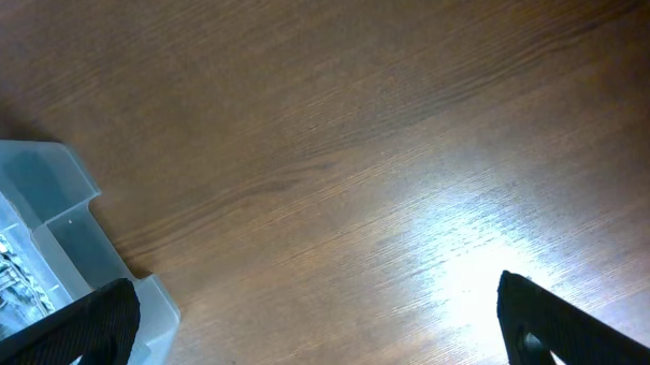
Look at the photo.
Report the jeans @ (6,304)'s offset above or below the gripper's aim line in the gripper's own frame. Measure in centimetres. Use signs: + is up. -14.5
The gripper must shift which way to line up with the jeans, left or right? left
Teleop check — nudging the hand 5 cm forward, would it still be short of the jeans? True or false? True
